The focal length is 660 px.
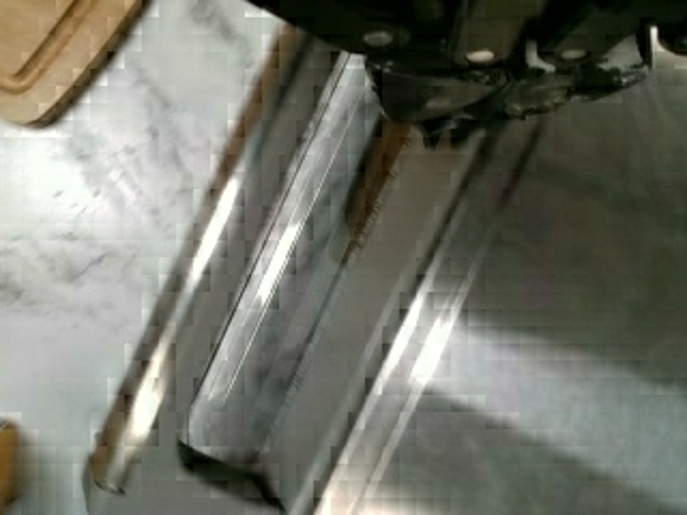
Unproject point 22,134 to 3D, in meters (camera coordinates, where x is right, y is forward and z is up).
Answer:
(-0.173, 0.356, 0.067)

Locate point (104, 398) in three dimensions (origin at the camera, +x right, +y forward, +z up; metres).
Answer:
(-0.137, 0.379, -0.081)

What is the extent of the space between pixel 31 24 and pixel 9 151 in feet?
0.225

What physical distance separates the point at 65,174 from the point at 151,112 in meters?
0.058

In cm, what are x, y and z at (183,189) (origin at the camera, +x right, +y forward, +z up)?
(-9.1, 37.4, 3.8)

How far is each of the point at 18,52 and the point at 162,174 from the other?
93mm

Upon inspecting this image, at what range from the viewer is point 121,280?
0.373m

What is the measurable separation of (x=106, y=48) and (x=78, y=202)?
3.34 inches

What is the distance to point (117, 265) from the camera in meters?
0.372

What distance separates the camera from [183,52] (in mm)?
366

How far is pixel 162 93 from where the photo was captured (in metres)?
0.367

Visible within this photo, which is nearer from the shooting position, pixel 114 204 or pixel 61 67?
pixel 61 67

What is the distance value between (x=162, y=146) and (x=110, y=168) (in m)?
0.031

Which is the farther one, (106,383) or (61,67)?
(106,383)

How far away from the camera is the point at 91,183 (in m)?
0.365

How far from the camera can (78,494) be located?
1.264 feet

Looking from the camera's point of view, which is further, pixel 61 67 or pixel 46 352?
pixel 46 352

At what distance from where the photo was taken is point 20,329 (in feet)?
1.204

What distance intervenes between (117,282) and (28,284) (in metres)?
0.047

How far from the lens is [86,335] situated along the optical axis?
37.3cm

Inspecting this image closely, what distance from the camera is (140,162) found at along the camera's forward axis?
36.8 cm
